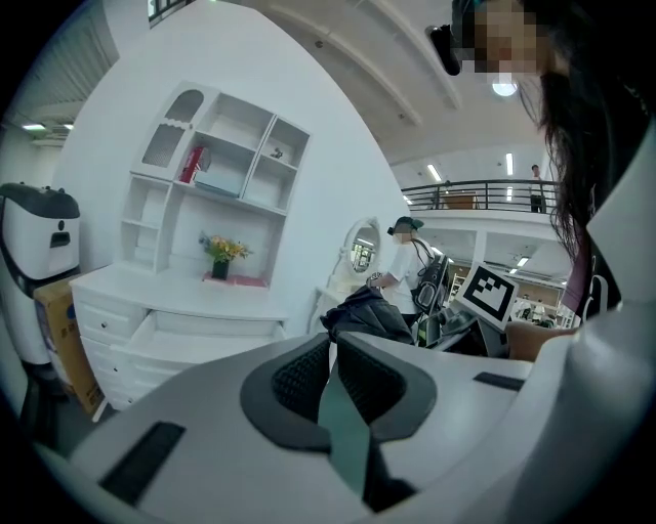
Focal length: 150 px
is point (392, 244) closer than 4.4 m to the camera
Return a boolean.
true
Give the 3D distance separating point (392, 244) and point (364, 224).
~0.65 m
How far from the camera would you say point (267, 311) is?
~0.69 m
